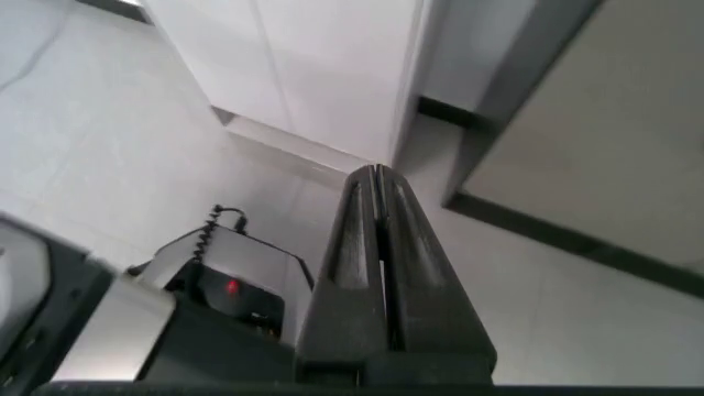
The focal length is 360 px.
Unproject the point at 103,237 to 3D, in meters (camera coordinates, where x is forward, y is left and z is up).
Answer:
(1.084, 0.737, -0.125)

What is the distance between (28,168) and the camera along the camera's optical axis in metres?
1.11

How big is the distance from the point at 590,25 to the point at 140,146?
3.836 feet

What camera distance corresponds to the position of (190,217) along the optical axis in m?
1.09

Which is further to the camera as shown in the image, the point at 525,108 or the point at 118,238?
the point at 118,238

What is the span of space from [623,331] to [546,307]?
0.23m

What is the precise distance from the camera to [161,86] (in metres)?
1.15

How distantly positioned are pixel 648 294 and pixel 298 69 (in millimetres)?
1163

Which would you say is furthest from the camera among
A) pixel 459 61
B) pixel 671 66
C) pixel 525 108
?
pixel 459 61

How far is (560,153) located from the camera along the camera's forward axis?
77.7cm

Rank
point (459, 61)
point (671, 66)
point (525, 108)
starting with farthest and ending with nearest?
point (459, 61) → point (525, 108) → point (671, 66)

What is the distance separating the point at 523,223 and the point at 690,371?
23.90 inches

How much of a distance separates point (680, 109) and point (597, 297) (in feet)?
2.23

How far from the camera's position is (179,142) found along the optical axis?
112.2 cm

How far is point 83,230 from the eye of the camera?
1087 millimetres

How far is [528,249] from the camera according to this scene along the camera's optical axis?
105.5 centimetres

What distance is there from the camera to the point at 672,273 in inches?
39.81

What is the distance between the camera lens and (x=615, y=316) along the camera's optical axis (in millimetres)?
1025

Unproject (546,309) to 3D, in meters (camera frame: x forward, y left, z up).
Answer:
(1.030, -0.572, -0.329)

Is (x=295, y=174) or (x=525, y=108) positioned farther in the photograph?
(x=295, y=174)

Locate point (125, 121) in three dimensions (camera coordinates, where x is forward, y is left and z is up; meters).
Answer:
(1.133, 0.700, 0.234)

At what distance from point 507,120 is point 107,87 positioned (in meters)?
1.19
